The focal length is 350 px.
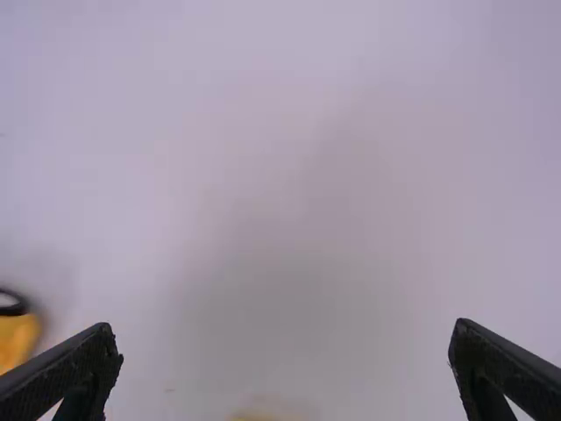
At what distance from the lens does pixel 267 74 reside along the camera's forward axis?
19.4cm

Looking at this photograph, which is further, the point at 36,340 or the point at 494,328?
the point at 494,328

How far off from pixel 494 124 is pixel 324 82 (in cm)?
10.7

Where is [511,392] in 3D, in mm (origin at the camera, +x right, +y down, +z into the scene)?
(47, 37, 70)

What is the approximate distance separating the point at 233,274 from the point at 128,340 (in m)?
0.065

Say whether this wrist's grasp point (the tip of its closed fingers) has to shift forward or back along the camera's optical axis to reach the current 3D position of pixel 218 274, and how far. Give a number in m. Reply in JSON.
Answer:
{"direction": "forward", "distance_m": 0.092}

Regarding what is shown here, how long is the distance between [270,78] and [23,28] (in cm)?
13.4

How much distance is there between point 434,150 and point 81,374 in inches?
7.82

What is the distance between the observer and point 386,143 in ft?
0.654

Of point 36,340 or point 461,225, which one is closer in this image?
point 36,340

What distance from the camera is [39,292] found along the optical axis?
0.177 meters

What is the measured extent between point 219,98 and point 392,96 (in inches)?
3.94

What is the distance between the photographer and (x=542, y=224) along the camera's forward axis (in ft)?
0.678

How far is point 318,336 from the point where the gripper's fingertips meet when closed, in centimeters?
10.2

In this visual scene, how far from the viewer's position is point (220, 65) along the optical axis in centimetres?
19.2

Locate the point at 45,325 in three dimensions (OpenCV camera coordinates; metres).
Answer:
(-0.123, 0.058, 0.177)

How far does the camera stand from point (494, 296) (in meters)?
0.201

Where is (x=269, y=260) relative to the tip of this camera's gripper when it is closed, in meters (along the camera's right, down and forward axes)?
(-0.007, -0.009, 0.095)

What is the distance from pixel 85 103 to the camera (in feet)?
0.602

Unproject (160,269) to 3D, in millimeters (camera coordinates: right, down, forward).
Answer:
(-65, 29, 184)

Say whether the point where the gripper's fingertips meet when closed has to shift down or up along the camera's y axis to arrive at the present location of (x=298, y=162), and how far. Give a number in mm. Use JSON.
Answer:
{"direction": "up", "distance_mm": 64}

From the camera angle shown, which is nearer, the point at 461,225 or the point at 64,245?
the point at 64,245

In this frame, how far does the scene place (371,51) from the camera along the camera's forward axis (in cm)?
20.1

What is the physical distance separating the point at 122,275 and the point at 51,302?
38 mm

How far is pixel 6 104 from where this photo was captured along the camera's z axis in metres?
0.180
